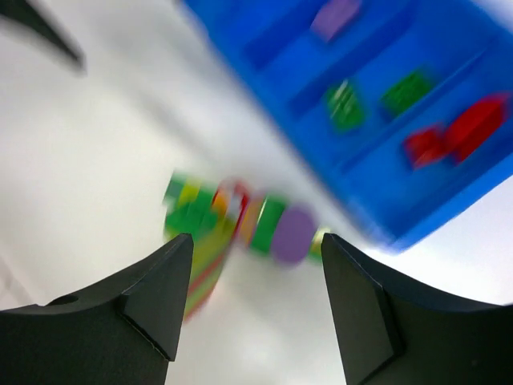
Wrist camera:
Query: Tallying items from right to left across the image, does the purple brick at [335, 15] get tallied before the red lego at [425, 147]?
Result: No.
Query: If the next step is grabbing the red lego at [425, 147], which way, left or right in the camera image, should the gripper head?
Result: Right.
